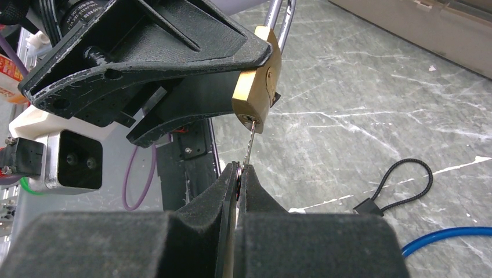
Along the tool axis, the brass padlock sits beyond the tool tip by 0.02 m.
